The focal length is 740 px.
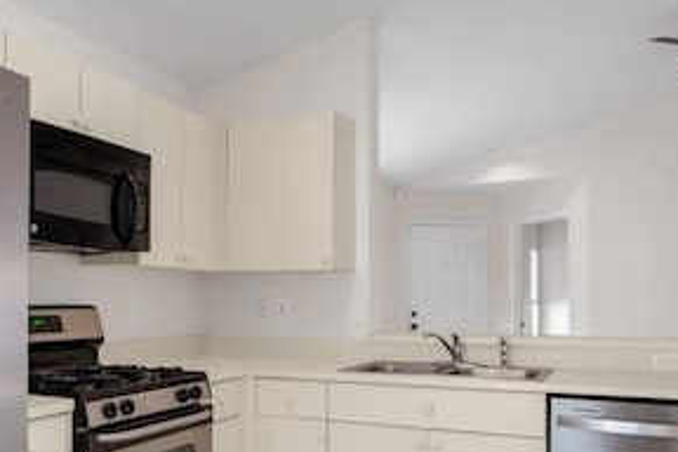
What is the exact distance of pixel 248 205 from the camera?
3650 millimetres

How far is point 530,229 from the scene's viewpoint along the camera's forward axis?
767 cm

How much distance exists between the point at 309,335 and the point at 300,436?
77cm

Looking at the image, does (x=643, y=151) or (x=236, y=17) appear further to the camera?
(x=643, y=151)

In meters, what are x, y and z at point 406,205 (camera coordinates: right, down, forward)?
(0.63, -0.18, 7.66)

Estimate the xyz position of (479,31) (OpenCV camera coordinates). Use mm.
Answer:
(711, -1015, 4196)

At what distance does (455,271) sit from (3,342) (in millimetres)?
6220

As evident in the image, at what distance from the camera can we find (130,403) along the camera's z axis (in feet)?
7.51

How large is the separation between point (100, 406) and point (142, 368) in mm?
642

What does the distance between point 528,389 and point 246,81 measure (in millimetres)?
2247

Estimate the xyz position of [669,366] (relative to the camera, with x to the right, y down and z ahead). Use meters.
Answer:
(1.33, 0.59, 3.23)

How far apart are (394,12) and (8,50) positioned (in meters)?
2.08

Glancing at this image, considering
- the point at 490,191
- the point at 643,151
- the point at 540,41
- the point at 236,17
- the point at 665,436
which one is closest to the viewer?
the point at 665,436

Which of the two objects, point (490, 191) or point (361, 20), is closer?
point (361, 20)

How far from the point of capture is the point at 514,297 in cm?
743

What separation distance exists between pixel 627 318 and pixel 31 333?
4892mm

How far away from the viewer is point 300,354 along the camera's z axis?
3.84m

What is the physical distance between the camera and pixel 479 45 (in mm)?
4399

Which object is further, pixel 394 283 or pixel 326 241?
pixel 394 283

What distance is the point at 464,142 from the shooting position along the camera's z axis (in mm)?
6363

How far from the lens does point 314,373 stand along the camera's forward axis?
318 cm

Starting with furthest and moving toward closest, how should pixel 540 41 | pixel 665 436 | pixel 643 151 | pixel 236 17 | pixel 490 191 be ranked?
1. pixel 490 191
2. pixel 643 151
3. pixel 540 41
4. pixel 236 17
5. pixel 665 436

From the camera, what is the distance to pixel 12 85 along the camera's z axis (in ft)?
5.83
